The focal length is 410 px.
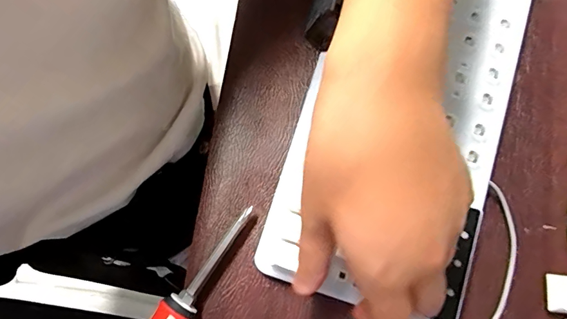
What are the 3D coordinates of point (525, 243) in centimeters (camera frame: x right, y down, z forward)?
(16.1, 5.6, 28.4)

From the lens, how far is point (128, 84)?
0.294 m

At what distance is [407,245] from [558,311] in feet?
0.517

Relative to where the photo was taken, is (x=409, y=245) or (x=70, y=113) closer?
(x=409, y=245)

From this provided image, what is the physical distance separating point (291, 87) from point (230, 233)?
11.6cm

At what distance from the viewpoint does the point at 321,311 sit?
0.869ft

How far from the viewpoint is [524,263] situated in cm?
28.0

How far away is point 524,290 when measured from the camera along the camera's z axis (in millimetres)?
275

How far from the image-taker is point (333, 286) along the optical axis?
0.262 m

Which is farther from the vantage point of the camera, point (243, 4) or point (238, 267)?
point (243, 4)

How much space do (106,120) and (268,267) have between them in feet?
0.504

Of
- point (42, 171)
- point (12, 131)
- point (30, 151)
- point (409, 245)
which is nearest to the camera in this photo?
point (409, 245)

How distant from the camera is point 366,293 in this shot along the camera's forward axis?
0.190 m

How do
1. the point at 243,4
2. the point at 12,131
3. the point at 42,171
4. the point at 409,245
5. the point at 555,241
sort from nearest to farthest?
1. the point at 409,245
2. the point at 12,131
3. the point at 42,171
4. the point at 555,241
5. the point at 243,4

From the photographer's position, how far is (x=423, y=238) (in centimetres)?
18.2

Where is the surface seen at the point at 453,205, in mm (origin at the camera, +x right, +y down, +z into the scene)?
(78, 21, 193)

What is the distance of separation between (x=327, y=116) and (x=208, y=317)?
0.164 meters

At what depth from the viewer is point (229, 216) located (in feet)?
0.923

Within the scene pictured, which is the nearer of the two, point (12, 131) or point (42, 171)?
point (12, 131)

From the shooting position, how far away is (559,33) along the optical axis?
12.75 inches

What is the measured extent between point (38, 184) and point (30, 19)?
0.117 meters

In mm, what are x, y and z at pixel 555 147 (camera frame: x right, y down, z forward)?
(189, -8, 298)
